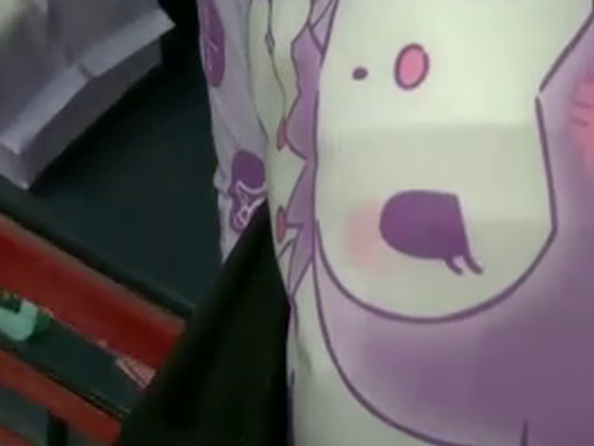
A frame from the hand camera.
farther item, the spot at (86, 233) vs the spot at (514, 381)	the spot at (86, 233)
the spot at (41, 444) or the spot at (120, 145) nearer camera	the spot at (120, 145)
measured depth of the spot at (79, 372)	0.748 metres
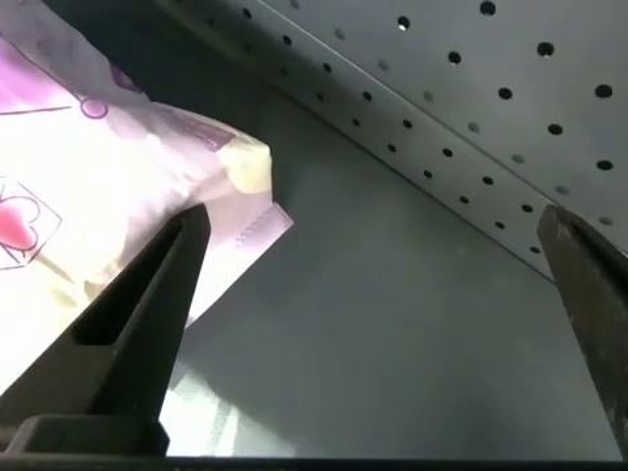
the spot at (584, 174) or the spot at (216, 347) nearer camera	the spot at (584, 174)
measured depth of the spot at (560, 361)	0.223 metres
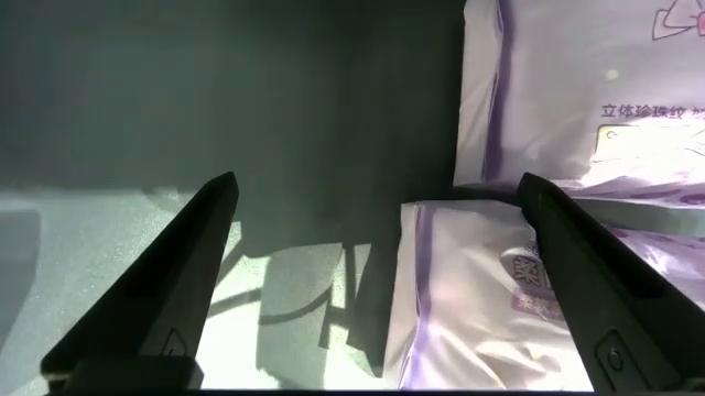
the spot at (444, 288) or the spot at (379, 255) nearer camera	the spot at (444, 288)
measured depth of the spot at (167, 111)	0.164 metres
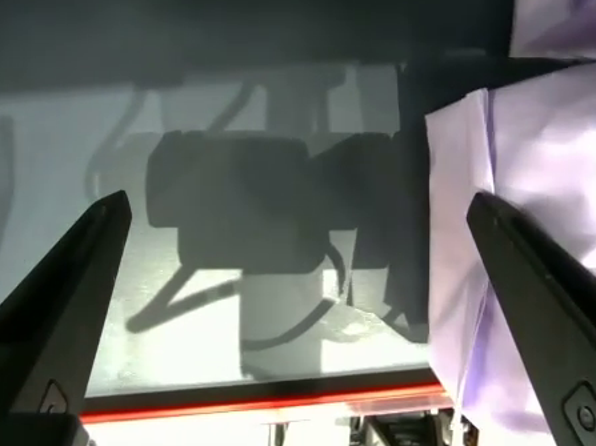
measured depth of the spot at (260, 93)	0.173 metres
